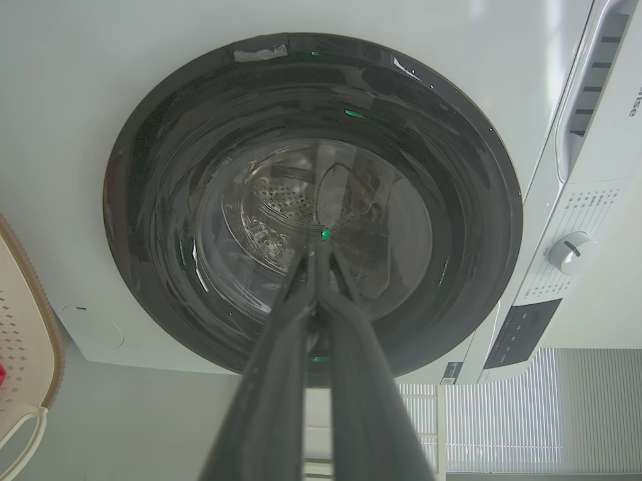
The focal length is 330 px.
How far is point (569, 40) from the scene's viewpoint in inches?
12.02

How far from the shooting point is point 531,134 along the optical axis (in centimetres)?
36.1

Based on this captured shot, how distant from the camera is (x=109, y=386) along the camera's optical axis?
704 mm

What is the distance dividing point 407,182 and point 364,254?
0.14 metres

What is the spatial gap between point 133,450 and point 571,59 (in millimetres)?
1122

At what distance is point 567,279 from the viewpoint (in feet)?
1.62

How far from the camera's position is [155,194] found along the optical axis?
380mm

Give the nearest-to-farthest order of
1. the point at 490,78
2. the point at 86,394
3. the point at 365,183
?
1. the point at 490,78
2. the point at 365,183
3. the point at 86,394

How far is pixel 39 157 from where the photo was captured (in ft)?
1.32

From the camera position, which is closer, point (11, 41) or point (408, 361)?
point (11, 41)

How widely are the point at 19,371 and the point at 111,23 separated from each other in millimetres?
459

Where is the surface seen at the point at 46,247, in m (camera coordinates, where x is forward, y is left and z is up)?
(0.481, 0.409, -0.011)

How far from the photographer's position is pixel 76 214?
442 mm

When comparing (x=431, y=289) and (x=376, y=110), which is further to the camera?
(x=431, y=289)

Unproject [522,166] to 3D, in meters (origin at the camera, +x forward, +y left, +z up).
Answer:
(0.380, -0.237, 0.088)

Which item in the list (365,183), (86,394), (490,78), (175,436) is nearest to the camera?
(490,78)

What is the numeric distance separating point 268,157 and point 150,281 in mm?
237

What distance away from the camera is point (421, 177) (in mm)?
360

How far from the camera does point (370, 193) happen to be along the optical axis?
0.42 metres

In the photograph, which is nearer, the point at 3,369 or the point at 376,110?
the point at 376,110

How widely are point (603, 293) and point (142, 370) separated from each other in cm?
89.0

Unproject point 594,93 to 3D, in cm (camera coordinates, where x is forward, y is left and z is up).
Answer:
(34.0, -29.9, 16.1)

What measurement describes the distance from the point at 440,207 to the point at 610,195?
240 millimetres
